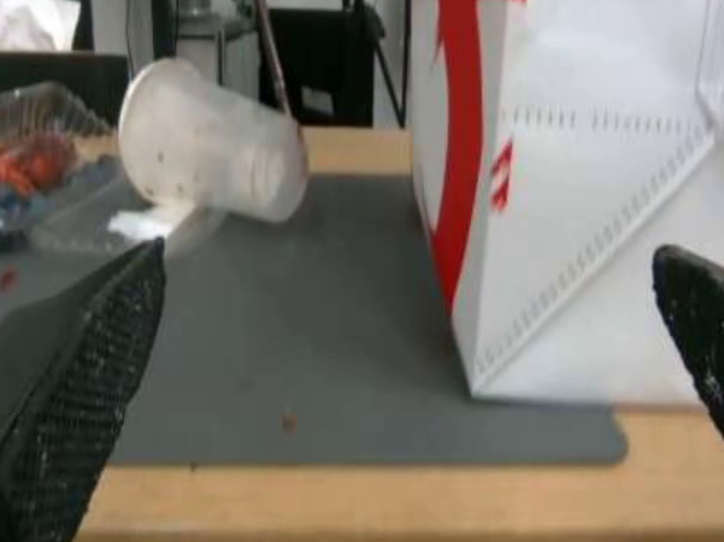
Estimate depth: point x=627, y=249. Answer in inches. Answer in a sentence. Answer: Point x=627, y=249 sits 10 inches from the camera.
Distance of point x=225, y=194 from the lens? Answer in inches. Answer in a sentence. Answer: The distance from the camera to point x=225, y=194 is 17 inches.
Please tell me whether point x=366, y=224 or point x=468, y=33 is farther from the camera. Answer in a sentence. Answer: Comparing point x=468, y=33 and point x=366, y=224, the more distant object is point x=366, y=224.
